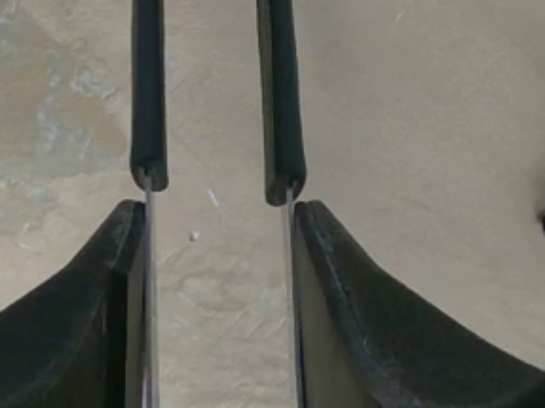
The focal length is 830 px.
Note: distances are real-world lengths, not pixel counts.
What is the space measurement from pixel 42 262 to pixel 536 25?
175mm

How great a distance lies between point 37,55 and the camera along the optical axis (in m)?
0.21

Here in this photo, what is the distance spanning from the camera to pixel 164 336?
0.835 ft

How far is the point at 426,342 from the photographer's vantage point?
0.09 meters

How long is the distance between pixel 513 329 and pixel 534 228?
0.126 ft

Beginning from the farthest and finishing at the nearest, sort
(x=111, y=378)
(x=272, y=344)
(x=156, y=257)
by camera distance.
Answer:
(x=272, y=344) > (x=156, y=257) > (x=111, y=378)

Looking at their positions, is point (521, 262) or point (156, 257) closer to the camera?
point (156, 257)

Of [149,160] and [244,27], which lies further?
[244,27]

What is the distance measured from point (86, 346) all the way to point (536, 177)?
23.8 centimetres

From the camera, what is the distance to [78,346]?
0.08 meters

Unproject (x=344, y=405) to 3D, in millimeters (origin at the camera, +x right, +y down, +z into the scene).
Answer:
(6, 18, 76)

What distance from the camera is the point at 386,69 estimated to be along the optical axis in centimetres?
25.6

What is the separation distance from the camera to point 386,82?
0.844 ft

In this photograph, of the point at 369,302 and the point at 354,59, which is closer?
the point at 369,302

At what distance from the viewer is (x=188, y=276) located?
252 mm

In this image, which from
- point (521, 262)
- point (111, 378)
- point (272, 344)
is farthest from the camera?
point (521, 262)

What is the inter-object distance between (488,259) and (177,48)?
136mm

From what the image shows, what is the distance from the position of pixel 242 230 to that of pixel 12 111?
0.256 feet

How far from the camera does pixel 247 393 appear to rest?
10.73 inches

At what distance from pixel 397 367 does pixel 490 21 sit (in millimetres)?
211

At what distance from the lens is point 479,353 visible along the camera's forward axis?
82 mm

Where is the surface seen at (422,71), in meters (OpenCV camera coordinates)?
(0.047, -0.042, 0.261)

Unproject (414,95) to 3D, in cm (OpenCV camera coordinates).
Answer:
(4.5, -3.5, 26.3)
